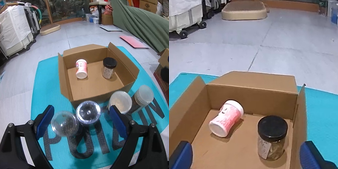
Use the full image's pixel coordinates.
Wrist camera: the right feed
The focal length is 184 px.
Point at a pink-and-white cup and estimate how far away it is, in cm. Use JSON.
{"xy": [226, 118], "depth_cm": 40.6}
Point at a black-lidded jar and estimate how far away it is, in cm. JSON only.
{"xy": [272, 137], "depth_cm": 31.9}
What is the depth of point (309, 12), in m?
1.66
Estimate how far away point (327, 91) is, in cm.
58.1
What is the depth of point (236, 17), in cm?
134.3
